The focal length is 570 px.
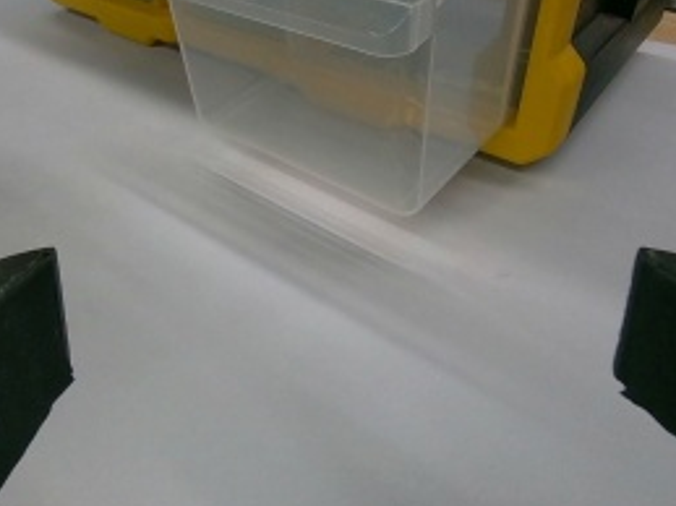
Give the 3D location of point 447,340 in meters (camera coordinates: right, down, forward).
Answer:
(0.035, 0.029, 0.192)

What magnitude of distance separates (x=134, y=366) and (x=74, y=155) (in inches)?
5.64

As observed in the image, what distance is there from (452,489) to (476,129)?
125mm

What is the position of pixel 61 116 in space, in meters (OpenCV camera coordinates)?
(-0.157, -0.078, 0.305)

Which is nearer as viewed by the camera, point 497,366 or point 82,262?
point 497,366

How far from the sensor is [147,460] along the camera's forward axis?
6.45 inches

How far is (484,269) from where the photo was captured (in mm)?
214

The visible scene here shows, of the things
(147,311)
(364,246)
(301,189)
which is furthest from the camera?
(301,189)

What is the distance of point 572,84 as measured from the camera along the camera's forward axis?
218 mm

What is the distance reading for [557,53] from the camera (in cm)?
21.2

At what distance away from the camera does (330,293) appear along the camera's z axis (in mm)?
208

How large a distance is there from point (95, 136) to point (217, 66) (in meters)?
0.111

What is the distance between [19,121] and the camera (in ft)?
0.998

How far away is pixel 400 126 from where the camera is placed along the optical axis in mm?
181

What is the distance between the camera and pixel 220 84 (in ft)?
0.728

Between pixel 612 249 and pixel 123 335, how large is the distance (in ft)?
0.595

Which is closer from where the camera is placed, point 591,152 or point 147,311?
point 147,311
